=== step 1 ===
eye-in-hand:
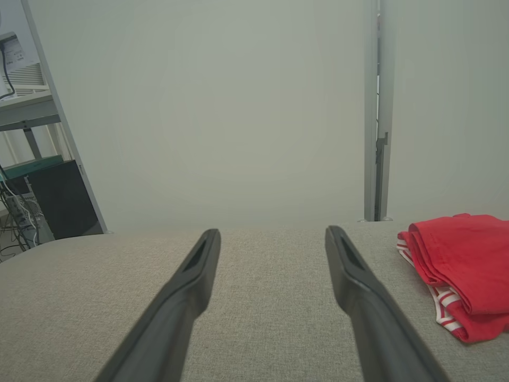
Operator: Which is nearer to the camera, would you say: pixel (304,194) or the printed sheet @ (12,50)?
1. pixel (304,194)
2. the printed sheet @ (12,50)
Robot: 1
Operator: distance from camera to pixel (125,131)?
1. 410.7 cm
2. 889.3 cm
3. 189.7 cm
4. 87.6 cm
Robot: 4
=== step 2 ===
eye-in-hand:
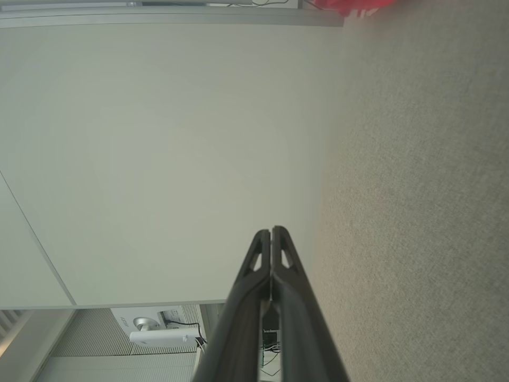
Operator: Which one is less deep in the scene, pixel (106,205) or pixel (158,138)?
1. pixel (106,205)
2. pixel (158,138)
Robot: 2
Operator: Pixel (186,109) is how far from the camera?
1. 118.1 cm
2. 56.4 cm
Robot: 2
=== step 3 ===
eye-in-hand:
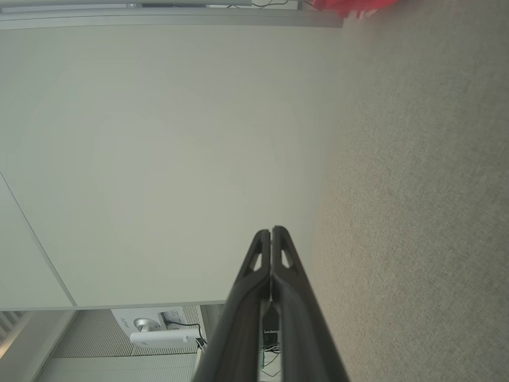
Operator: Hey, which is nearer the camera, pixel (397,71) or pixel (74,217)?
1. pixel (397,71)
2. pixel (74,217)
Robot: 1
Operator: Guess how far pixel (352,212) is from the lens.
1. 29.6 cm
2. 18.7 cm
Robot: 1
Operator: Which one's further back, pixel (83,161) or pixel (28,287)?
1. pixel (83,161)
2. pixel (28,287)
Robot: 2
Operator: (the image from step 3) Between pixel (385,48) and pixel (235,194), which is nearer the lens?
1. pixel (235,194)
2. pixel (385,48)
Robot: 2
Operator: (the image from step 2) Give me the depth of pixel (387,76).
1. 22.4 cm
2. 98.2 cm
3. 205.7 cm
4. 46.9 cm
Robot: 1
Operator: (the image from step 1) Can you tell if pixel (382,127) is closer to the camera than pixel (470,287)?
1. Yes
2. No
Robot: 2
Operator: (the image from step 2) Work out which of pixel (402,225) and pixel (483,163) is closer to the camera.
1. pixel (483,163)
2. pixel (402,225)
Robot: 1
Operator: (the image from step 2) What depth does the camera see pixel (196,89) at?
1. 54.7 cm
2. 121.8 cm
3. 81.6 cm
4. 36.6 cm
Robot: 1
